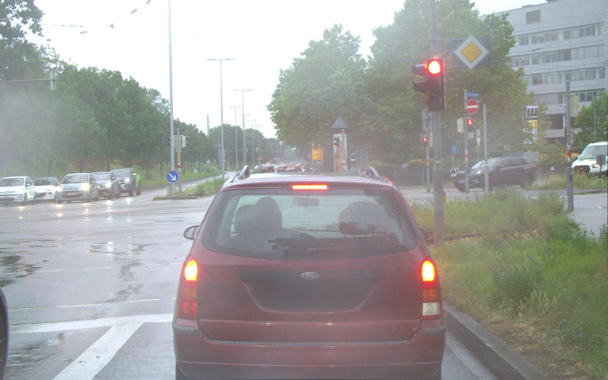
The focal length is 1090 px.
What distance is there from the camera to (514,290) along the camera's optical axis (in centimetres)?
973

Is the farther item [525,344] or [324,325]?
[525,344]

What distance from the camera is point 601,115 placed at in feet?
23.4

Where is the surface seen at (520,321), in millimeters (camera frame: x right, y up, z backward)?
(1910, -1180, -9505)

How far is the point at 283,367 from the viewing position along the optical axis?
600cm

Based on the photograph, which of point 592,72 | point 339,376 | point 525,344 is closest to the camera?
point 339,376

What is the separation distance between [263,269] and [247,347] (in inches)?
17.6

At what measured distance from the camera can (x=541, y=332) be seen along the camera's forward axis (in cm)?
885

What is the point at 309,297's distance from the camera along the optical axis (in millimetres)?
6068

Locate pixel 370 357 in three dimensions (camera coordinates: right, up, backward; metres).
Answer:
(0.38, -0.94, -6.00)

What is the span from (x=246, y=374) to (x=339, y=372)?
1.71 feet

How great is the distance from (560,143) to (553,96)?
0.33 m

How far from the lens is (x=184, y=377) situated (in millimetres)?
6109

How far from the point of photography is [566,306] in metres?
8.91

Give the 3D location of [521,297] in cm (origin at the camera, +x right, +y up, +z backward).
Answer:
(198, -100, -980)

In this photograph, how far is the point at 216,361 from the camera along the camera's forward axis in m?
6.06

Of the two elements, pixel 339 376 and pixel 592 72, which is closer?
pixel 339 376

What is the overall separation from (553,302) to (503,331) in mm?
802

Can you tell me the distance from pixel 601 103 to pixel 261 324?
108 inches

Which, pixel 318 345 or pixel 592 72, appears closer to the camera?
pixel 318 345

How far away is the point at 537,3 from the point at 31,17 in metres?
63.8

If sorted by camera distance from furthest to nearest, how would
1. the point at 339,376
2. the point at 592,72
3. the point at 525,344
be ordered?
the point at 525,344, the point at 592,72, the point at 339,376

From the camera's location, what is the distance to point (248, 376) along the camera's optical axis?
238 inches
